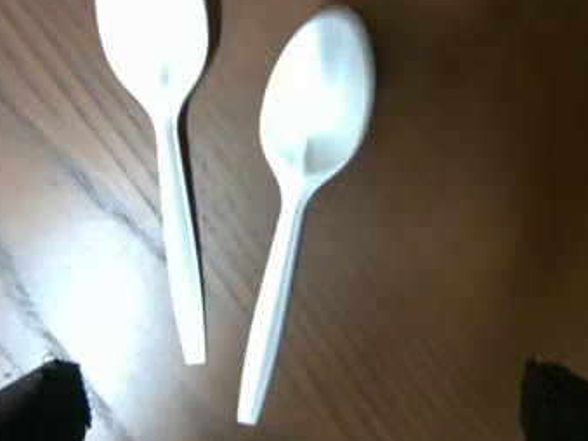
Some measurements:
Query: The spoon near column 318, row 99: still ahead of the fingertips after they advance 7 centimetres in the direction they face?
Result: yes
